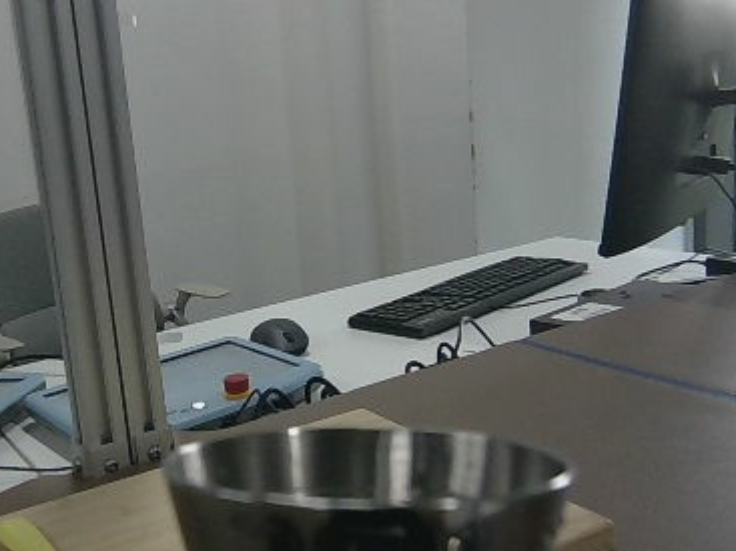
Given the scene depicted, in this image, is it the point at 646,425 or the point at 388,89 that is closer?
the point at 646,425

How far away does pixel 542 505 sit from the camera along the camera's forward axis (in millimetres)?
187

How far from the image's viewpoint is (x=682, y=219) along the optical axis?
1.25m

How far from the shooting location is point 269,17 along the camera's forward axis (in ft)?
9.53

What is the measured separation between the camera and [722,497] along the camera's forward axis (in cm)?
56.8

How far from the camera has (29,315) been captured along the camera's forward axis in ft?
7.03

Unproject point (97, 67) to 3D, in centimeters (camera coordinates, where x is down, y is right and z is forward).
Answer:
(-13.7, -17.7, 60.1)

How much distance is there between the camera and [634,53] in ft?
3.32

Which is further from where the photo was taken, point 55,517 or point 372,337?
point 372,337

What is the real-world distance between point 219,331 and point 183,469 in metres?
1.19

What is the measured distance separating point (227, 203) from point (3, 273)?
916 mm

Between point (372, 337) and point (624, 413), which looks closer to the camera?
point (624, 413)

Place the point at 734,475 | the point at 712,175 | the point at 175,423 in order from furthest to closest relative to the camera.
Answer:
1. the point at 712,175
2. the point at 175,423
3. the point at 734,475

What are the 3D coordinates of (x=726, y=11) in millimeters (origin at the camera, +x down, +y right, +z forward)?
(-338, 456, 1246)

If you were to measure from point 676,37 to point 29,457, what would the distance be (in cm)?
85.5

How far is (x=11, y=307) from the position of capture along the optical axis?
2.12m

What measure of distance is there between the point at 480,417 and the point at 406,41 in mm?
2064

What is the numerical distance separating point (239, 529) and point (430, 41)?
2.49m

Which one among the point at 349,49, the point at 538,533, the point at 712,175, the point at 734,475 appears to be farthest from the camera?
the point at 349,49

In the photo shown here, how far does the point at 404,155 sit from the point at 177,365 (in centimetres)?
167.4

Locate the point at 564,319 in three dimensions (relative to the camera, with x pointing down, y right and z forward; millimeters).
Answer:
(50, 221, 1084)

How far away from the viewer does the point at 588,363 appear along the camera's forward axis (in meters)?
0.82

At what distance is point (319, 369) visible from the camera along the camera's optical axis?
1090 millimetres
